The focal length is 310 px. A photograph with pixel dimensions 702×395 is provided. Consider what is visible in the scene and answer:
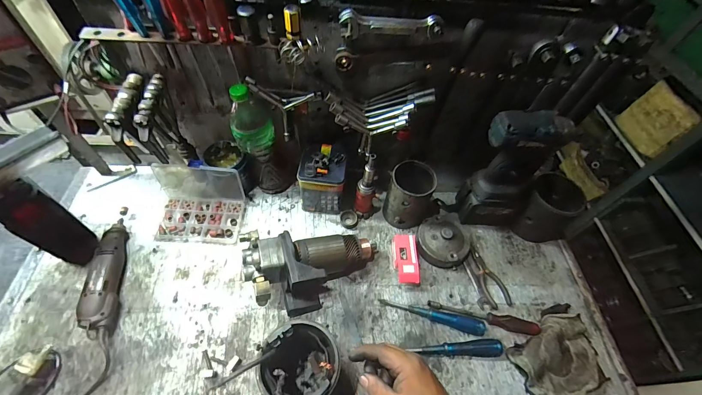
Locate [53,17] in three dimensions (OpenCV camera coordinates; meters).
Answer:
(-0.919, -0.556, 0.968)

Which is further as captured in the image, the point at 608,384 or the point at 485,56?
the point at 608,384

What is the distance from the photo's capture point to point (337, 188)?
64.8 centimetres

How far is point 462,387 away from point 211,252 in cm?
54.2

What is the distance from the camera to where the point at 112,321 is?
55.2cm

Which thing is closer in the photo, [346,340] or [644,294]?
[346,340]

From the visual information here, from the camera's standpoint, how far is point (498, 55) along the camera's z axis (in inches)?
20.48

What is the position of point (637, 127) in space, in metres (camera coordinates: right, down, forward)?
(1.120, -0.274, 1.225)

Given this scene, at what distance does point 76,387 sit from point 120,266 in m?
0.201

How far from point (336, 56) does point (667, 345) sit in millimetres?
1642

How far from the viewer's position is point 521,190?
658 millimetres

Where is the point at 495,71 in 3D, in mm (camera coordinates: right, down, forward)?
(247, -217, 538)

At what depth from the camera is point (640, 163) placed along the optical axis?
4.208 ft

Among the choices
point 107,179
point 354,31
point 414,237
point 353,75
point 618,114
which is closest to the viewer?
point 354,31

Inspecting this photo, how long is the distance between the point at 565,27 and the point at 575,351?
22.91 inches

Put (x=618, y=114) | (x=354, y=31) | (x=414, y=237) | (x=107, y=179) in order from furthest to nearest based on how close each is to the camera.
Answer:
1. (x=618, y=114)
2. (x=107, y=179)
3. (x=414, y=237)
4. (x=354, y=31)

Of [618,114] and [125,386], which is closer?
[125,386]

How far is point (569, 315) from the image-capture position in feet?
2.032

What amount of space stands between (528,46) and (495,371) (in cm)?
56.5

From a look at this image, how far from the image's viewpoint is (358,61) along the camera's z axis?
1.809 feet

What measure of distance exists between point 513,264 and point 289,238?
1.631 feet

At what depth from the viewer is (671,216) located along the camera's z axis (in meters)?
1.232

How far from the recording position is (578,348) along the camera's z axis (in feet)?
1.982
